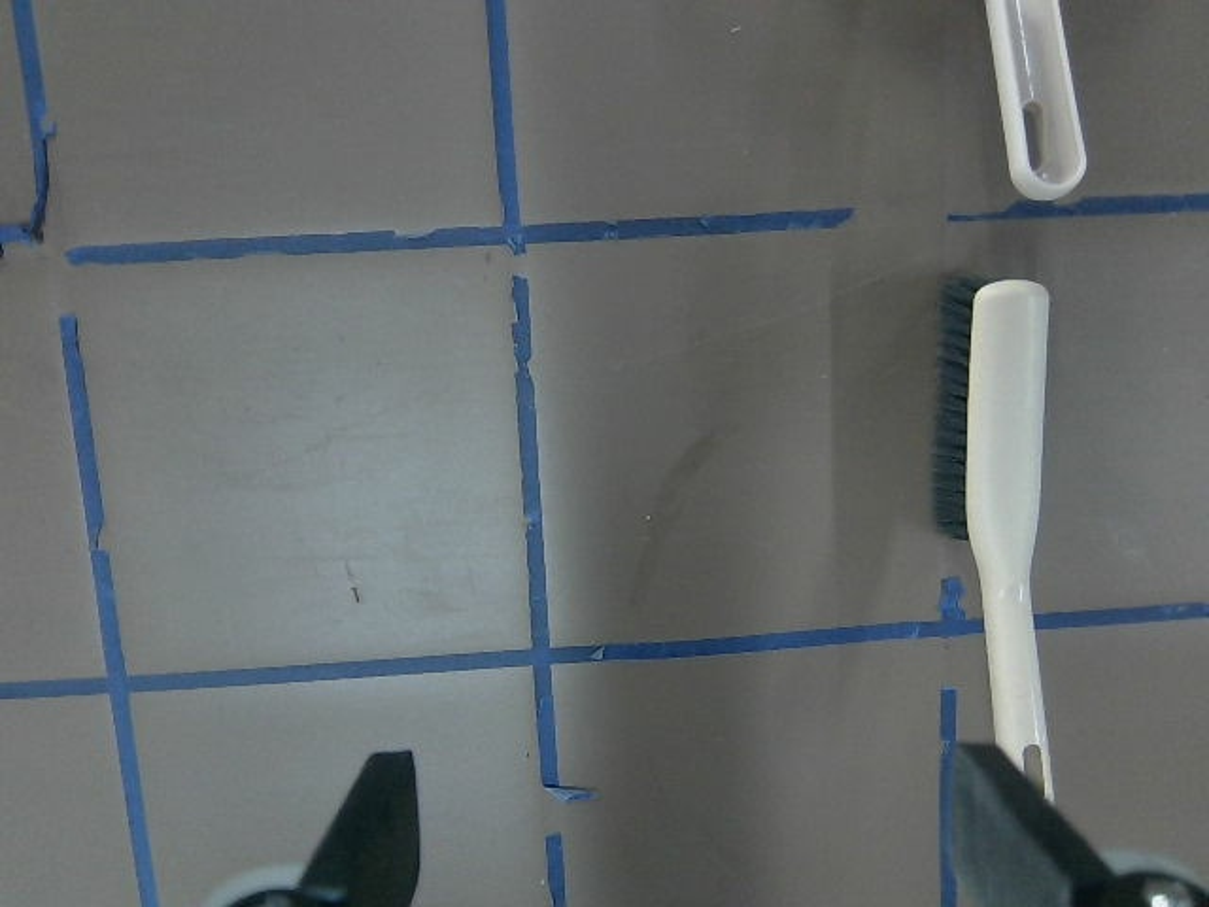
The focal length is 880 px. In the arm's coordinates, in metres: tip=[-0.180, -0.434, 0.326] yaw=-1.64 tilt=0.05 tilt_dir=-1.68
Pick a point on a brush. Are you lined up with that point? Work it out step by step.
Brush: at (992, 322)
Going straight down, the gripper lands at: (604, 490)
Error right in the picture ≈ 0.194 m
Error up in the picture ≈ 0.089 m
Picture right, in the arm's axes = (cos(yaw), sin(yaw)) = (cos(-1.64), sin(-1.64)) = (-0.069, -0.998)
Picture up, in the arm's axes = (-sin(yaw), cos(yaw)) = (0.998, -0.069)
Move = error right × picture right + error up × picture up = 0.194 × (-0.069, -0.998) + 0.089 × (0.998, -0.069) = (0.075, -0.200) m
New position = tip + move = (-0.180, -0.434) + (0.075, -0.200) = (-0.105, -0.634) m
Distance to move = √(0.075² + (-0.200)²) = 0.214 m
Lined up (within 0.02 m)? 0.214 ≥ 0.02, so no
